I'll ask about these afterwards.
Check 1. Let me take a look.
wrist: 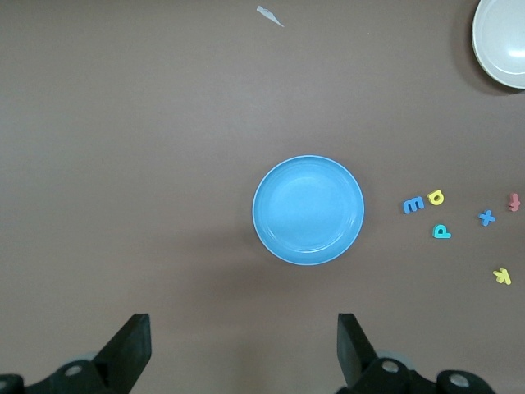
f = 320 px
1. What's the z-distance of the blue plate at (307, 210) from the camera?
22.8 inches.
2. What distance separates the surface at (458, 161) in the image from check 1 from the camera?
22.6 inches.
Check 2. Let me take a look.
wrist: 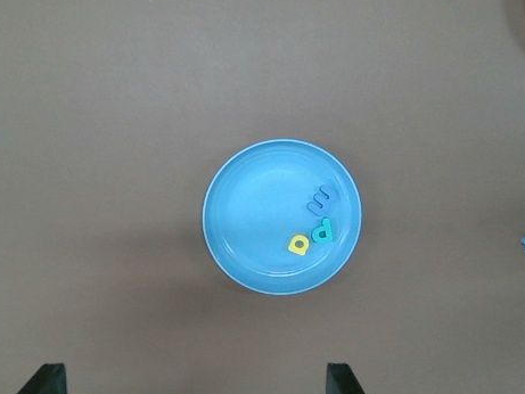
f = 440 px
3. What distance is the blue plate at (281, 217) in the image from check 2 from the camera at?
22.4 inches.
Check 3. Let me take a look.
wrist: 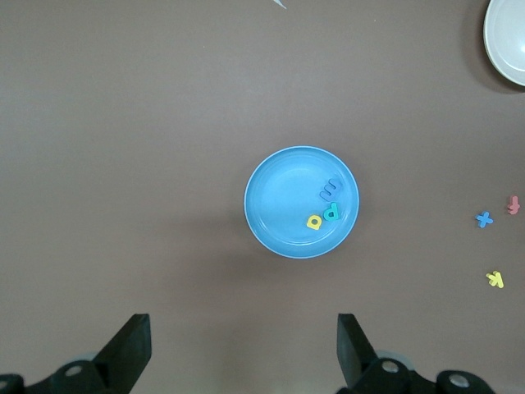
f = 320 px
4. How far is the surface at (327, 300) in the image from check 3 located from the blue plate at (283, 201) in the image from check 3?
8.3 inches.
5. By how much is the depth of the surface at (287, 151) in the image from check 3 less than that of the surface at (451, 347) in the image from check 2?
3.3 inches.
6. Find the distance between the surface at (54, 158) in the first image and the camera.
22.4 inches.
